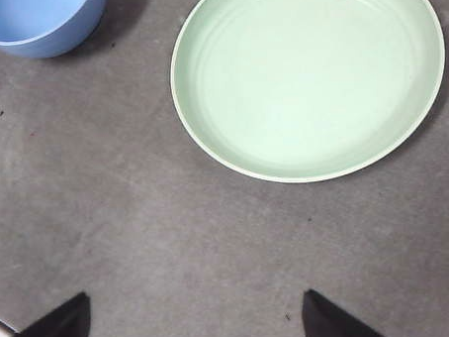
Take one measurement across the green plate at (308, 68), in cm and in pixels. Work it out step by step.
Actual size ≈ 19.8 cm
Edge pixels: (171, 72), (442, 72)
Apparent size = 442 - 171 = 271 px
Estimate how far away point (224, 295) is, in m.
0.324
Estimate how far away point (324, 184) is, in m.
0.332
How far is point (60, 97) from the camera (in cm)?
41.1
